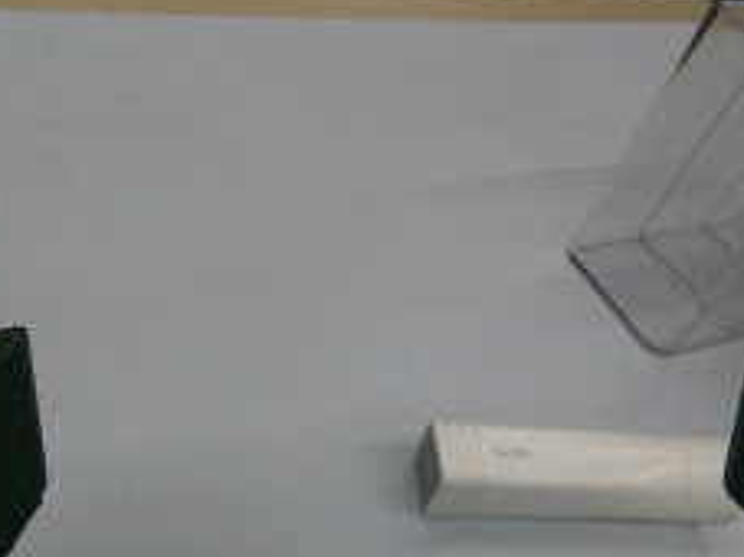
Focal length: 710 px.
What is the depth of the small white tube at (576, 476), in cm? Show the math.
Actual size ≈ 2.2 cm
Endpoints: (575, 516), (579, 435)
Apparent size = √((579 - 575)² + (516 - 435)²) = 81 px
Distance from the camera = focal length · actual size / apparent size = 710 · 2.2 / 81 = 19.3 cm
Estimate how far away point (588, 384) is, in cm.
24.0
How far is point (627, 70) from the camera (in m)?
0.415
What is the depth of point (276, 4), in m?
0.422
